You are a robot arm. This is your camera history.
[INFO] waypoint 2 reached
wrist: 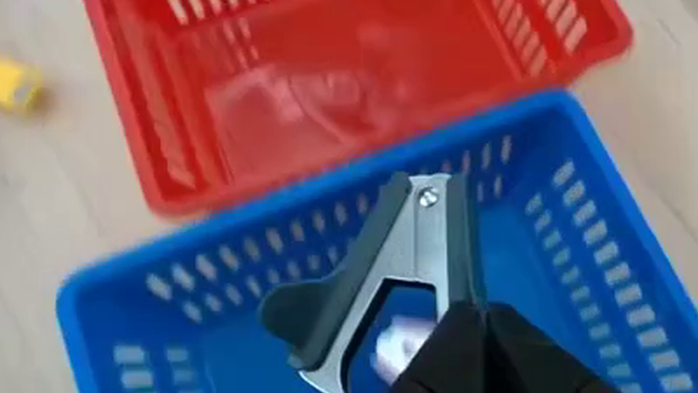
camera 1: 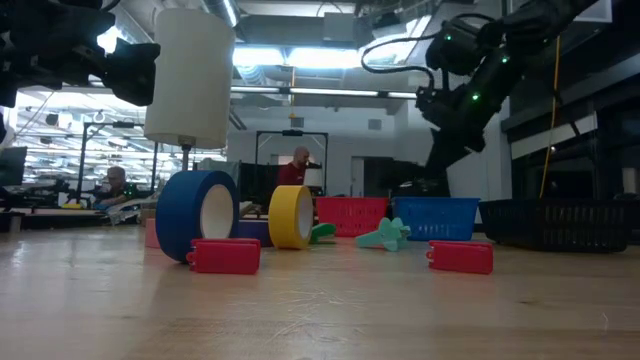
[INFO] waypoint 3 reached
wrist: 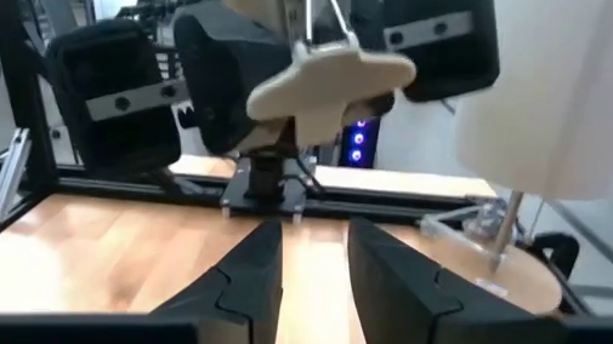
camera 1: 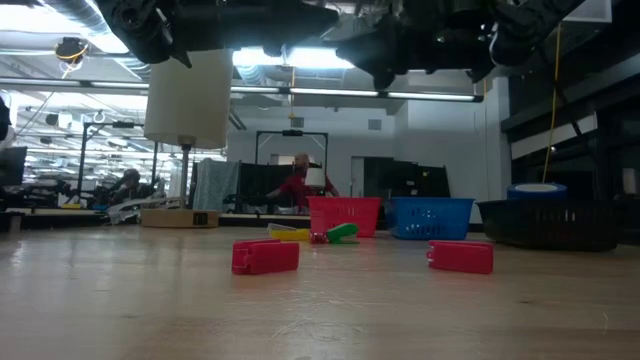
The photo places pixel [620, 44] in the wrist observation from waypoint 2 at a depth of seventeen centimetres.
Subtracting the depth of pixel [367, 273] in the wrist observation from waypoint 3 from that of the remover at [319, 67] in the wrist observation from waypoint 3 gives three centimetres.
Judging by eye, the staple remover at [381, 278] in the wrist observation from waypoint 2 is twelve centimetres from the camera.
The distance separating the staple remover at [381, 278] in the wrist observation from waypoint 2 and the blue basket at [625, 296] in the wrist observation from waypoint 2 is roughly nine centimetres.
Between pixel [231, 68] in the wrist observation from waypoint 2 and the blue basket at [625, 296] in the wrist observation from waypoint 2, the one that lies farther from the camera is pixel [231, 68] in the wrist observation from waypoint 2.
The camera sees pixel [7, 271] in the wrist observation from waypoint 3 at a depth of forty-four centimetres.
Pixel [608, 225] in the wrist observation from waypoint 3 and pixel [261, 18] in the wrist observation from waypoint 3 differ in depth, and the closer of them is pixel [261, 18] in the wrist observation from waypoint 3.
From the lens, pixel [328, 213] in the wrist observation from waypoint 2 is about seventeen centimetres away.
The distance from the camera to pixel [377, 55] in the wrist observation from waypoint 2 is twenty-four centimetres.
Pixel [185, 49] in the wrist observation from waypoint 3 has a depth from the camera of sixteen centimetres.
